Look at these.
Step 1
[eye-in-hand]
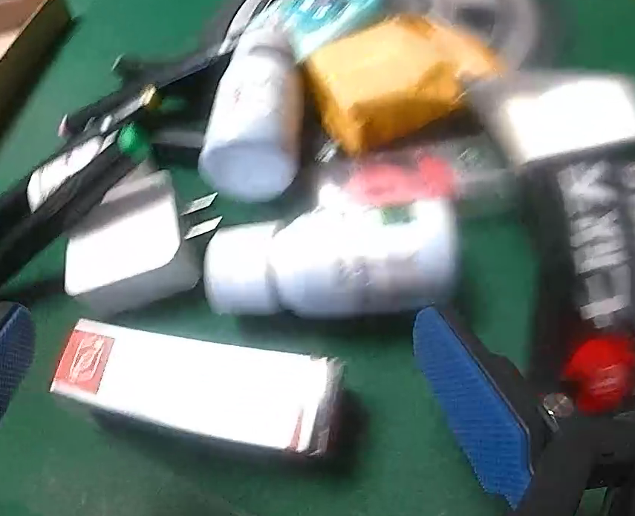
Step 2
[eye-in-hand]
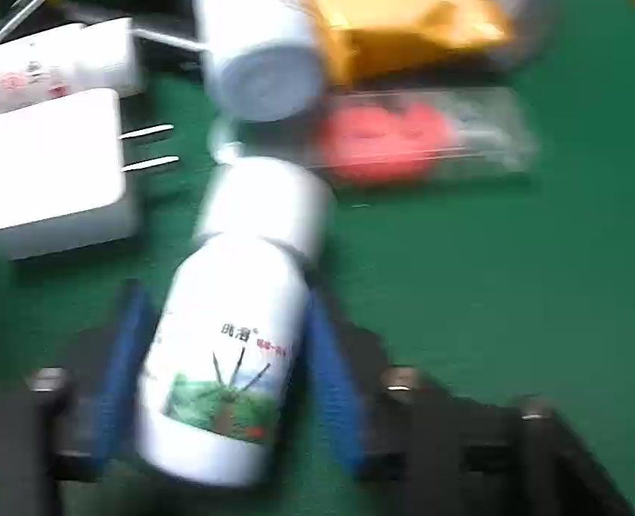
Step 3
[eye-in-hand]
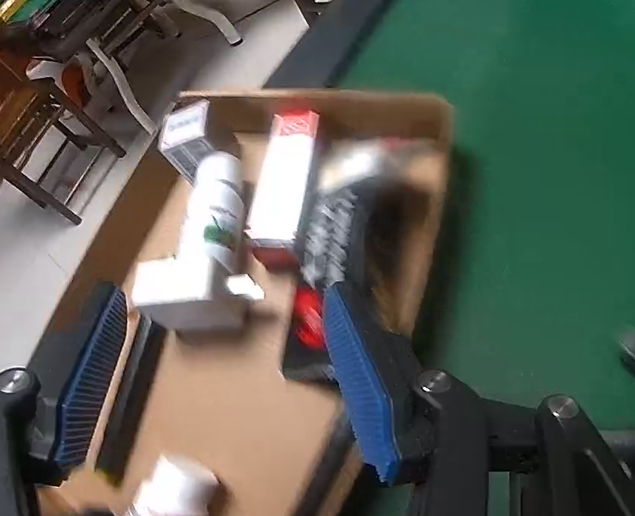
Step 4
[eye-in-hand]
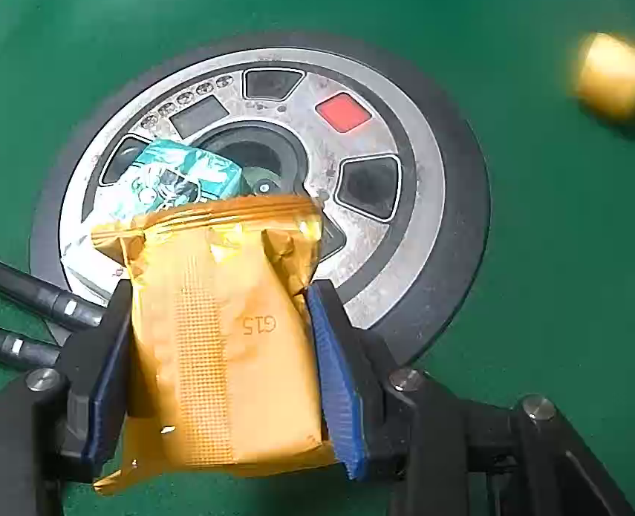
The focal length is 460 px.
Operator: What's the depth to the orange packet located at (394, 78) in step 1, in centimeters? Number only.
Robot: 15.5
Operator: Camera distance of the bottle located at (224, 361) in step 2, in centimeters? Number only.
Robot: 9.0
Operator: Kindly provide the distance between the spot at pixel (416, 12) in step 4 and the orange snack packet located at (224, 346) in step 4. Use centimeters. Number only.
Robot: 25.8
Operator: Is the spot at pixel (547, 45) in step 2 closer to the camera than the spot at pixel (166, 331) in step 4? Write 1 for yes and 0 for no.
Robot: 0
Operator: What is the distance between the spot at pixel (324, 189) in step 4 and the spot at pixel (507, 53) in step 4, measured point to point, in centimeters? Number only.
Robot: 14.7
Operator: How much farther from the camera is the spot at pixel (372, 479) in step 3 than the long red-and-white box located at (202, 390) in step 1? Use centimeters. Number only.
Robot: 7.9
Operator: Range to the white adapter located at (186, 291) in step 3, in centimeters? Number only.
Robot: 21.9
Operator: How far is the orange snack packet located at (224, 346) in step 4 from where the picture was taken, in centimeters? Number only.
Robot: 10.1
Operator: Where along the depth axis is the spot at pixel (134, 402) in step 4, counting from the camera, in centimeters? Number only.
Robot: 9.5
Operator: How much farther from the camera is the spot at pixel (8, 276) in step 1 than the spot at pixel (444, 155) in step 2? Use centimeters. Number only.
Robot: 2.4
